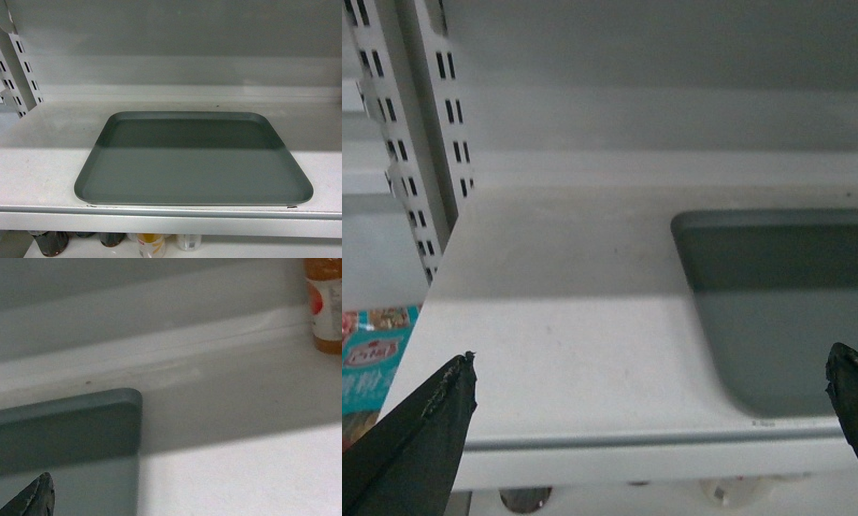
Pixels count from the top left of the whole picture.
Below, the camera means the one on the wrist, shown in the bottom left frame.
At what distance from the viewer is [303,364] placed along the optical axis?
1.598ft

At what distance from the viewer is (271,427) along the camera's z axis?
39.9cm

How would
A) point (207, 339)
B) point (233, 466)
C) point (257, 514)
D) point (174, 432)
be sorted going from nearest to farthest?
point (257, 514), point (233, 466), point (174, 432), point (207, 339)

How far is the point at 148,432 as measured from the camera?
430 millimetres

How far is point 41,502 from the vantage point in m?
0.09

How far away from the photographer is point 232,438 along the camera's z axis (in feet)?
1.30

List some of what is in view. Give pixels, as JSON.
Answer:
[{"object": "tray", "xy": [5, 485]}]

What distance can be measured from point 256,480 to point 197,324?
0.27 metres

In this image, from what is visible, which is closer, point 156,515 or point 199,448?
point 156,515

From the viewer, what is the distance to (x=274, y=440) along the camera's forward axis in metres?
0.38

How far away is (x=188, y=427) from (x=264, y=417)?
8.4cm

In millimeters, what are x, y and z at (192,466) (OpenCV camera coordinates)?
(21, 77, 370)

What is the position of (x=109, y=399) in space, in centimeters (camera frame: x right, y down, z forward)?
(-7.9, 1.5, 48.5)

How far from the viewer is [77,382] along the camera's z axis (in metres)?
0.56

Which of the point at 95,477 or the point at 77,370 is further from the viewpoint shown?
the point at 77,370

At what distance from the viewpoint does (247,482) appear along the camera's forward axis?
0.34 m

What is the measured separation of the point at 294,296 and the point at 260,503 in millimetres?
319

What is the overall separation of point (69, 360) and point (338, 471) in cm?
39.4
